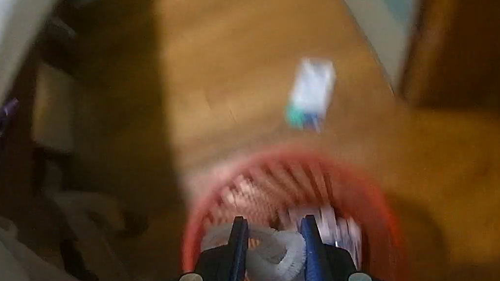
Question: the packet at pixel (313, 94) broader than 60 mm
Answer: yep

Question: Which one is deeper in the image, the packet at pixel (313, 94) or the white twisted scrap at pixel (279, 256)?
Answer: the packet

